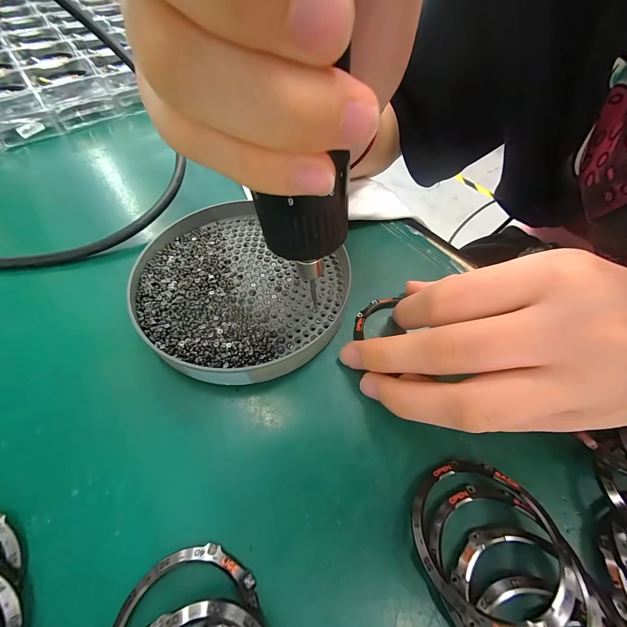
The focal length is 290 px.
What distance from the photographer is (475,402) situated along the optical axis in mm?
96

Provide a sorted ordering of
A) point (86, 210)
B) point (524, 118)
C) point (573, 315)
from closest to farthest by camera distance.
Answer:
point (573, 315) → point (524, 118) → point (86, 210)

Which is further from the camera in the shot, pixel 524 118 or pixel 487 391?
pixel 524 118

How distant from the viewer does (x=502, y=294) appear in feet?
0.336

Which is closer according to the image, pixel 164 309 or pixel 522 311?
pixel 522 311

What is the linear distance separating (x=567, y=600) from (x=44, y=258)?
0.911ft

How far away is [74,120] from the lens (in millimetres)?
262

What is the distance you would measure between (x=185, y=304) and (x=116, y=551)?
99mm

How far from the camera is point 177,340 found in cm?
13.2

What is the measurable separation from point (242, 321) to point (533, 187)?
0.262m

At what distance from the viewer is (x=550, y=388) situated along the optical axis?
0.305ft

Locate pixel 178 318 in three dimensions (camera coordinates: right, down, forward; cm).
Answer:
(-6.6, 0.3, 13.8)

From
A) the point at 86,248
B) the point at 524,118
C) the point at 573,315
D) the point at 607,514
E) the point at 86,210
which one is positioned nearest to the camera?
the point at 573,315

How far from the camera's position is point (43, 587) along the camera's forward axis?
0.097 m

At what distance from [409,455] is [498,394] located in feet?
0.156

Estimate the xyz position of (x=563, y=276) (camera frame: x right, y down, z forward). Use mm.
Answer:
(82, -12, 96)

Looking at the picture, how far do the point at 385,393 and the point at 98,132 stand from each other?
0.352 metres

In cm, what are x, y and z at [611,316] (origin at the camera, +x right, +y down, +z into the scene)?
(9.0, 0.1, 8.8)

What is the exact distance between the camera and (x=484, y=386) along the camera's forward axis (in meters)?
0.098

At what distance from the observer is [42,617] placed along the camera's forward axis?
0.093 meters

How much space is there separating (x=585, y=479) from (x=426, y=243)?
0.139 metres

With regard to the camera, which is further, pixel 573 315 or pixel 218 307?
pixel 218 307

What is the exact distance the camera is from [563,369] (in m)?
0.092
